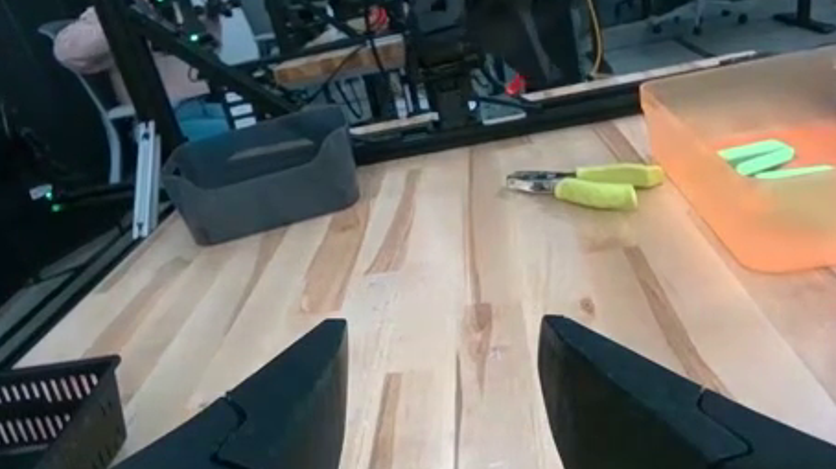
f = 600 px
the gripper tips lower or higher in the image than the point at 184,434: higher
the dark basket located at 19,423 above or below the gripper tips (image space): below
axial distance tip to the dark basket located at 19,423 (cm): 21.2
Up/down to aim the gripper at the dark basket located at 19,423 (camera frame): down
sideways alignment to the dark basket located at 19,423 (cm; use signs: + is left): +24.7
